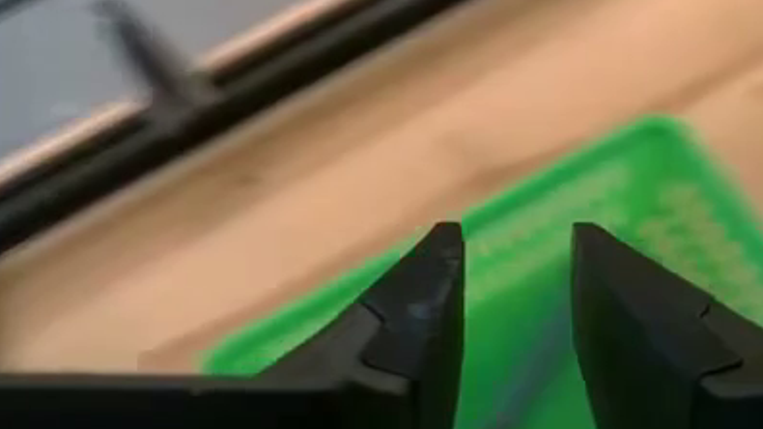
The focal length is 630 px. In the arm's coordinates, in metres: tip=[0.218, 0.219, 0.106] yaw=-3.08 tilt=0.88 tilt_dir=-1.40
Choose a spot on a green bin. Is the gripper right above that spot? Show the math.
Green bin: at (692, 238)
Going straight down, the gripper lands at: (539, 372)
Error right in the picture ≈ 0.048 m
Error up in the picture ≈ 0.032 m
Picture right, in the arm's axes = (cos(yaw), sin(yaw)) = (cos(-3.08), sin(-3.08)) = (-0.998, -0.062)
Picture up, in the arm's axes = (-sin(yaw), cos(yaw)) = (0.062, -0.998)
Move = error right × picture right + error up × picture up = 0.048 × (-0.998, -0.062) + 0.032 × (0.062, -0.998) = (-0.046, -0.035) m
Target = tip + move = (0.218, 0.219) + (-0.046, -0.035) = (0.172, 0.184) m
Length of the move = √((-0.046)² + (-0.035)²) = 0.058 m
Lined up (within 0.02 m)? 0.058 ≥ 0.02, so no
